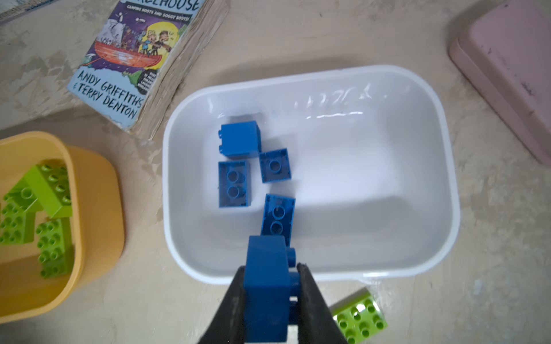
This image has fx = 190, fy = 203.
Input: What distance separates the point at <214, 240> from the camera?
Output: 22.0 centimeters
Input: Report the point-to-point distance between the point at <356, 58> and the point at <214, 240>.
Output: 26.3 centimeters
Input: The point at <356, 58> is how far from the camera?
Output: 23.6 centimeters
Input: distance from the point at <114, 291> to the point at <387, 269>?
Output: 30.7 centimeters
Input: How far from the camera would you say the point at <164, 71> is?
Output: 22.3 centimeters
